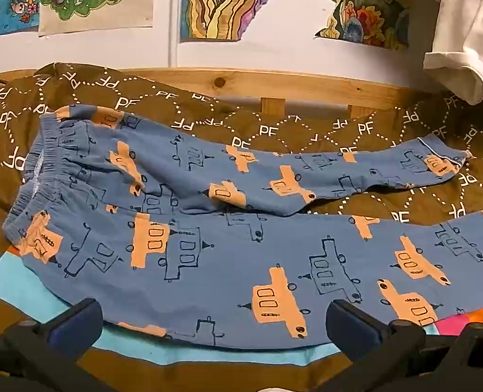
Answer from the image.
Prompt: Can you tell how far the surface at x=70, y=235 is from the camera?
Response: Looks like 0.286 metres.

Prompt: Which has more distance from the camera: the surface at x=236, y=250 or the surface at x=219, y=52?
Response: Looks like the surface at x=219, y=52.

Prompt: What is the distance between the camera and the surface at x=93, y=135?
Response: Maybe 0.389 metres.

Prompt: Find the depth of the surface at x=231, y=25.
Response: Roughly 0.670 metres.

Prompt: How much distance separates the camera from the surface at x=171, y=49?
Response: 0.674 metres from the camera.

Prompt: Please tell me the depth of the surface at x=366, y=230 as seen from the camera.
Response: The surface at x=366, y=230 sits about 0.399 metres away.

